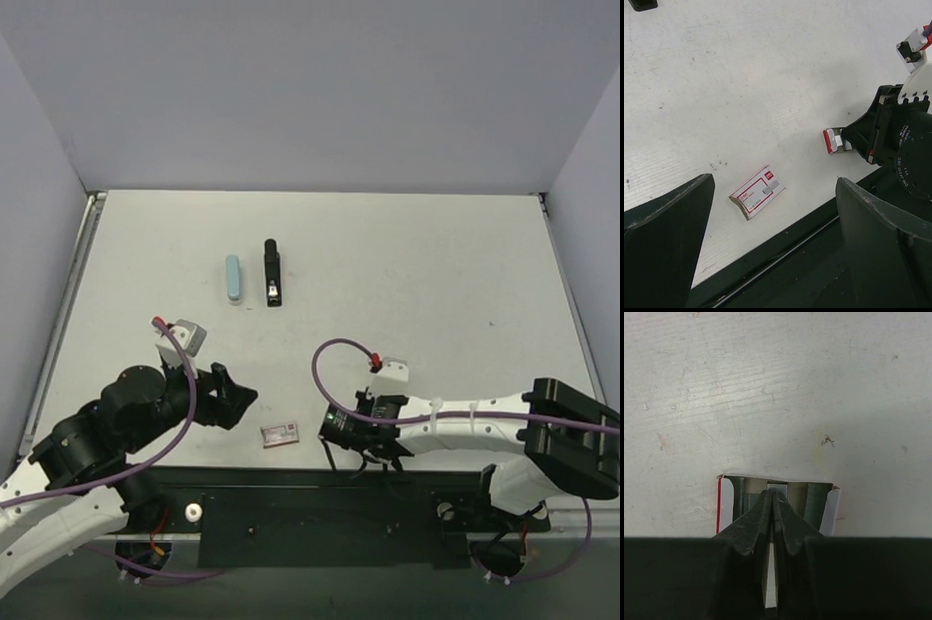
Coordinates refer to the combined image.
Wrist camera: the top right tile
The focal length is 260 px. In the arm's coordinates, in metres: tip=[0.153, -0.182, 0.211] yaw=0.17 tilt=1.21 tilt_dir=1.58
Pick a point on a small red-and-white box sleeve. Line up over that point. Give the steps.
Small red-and-white box sleeve: pixel (757, 192)
Spot straight below the gripper: (715, 207)
Offset right in the picture ≈ 0.050 m
Offset up in the picture ≈ 0.021 m
Picture right, in the arm's axes = (cos(yaw), sin(yaw)) = (cos(0.17), sin(0.17)) = (0.986, 0.169)
Picture up, in the arm's axes = (-sin(yaw), cos(yaw)) = (-0.169, 0.986)
Move = offset right × picture right + offset up × picture up = 0.050 × (0.986, 0.169) + 0.021 × (-0.169, 0.986) = (0.046, 0.029) m
New position = tip + move = (0.153, -0.182) + (0.046, 0.029) = (0.199, -0.153) m
Length of the move = √(0.046² + 0.029²) = 0.054 m
Lined up before moving (within 0.02 m)? 0.054 ≥ 0.02, so no
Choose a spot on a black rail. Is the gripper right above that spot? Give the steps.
Black rail: pixel (790, 245)
Spot straight below the gripper: (715, 207)
Offset right in the picture ≈ 0.106 m
Offset up in the picture ≈ -0.046 m
Picture right, in the arm's axes = (cos(yaw), sin(yaw)) = (cos(0.17), sin(0.17)) = (0.986, 0.169)
Picture up, in the arm's axes = (-sin(yaw), cos(yaw)) = (-0.169, 0.986)
Move = offset right × picture right + offset up × picture up = 0.106 × (0.986, 0.169) + (-0.046) × (-0.169, 0.986) = (0.112, -0.027) m
New position = tip + move = (0.153, -0.182) + (0.112, -0.027) = (0.265, -0.209) m
Length of the move = √(0.112² + (-0.027)²) = 0.115 m
Lined up (within 0.02 m)? 0.115 ≥ 0.02, so no
